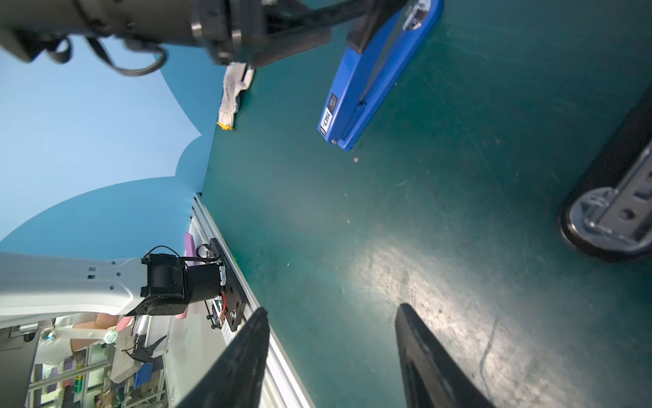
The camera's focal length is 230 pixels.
Tell me if pixel (495,89) is farther away than pixel (307,393). Answer: Nope
Measure how much further back pixel (71,280) is relative to pixel (493,370). Answer in a sentence. Answer: Compared with pixel (493,370), pixel (71,280) is farther from the lens by 12.3 centimeters.
Find the distance between pixel (469,240) and the camera. Answer in a sentence. Answer: The camera is separated from pixel (469,240) by 16.6 centimeters.
For this image, is pixel (311,127) less than 40 centimeters away from the camera? Answer: Yep
Pixel (469,240) from pixel (311,127), distance? Answer in a sentence. Answer: The distance from pixel (469,240) to pixel (311,127) is 22.3 centimeters.
Find the real distance, not the image one, between pixel (71,280) and pixel (493,370). Answer in a sentence. Answer: Pixel (71,280) and pixel (493,370) are 42.9 centimeters apart.
how far apart pixel (307,393) and pixel (495,89)
Answer in a sentence. Answer: The Euclidean distance from pixel (307,393) to pixel (495,89) measures 34.5 centimeters.
